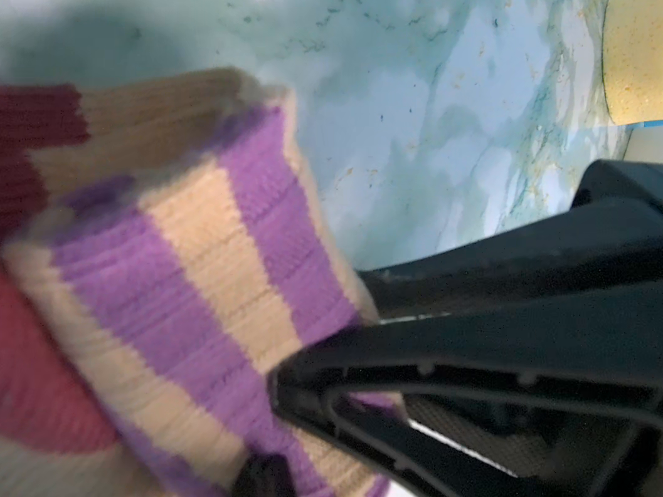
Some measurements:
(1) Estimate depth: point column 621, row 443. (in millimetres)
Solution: Depth: 77 mm.
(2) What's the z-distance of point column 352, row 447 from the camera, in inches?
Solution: The camera is 3.6 in from point column 352, row 447.
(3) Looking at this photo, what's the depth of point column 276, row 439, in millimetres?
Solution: Approximately 88 mm.
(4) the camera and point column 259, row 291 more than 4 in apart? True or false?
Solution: False
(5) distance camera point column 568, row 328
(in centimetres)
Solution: Approximately 7.2 cm.
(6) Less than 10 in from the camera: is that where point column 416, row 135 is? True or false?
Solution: True
